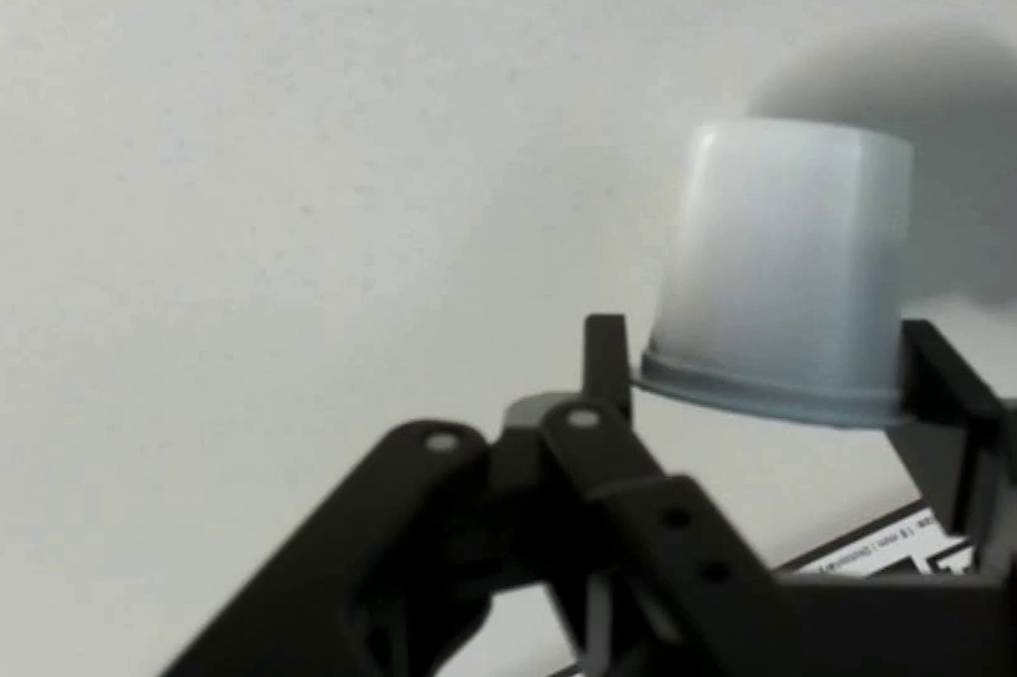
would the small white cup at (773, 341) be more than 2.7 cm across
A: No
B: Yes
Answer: B
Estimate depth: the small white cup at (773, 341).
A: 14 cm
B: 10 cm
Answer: A
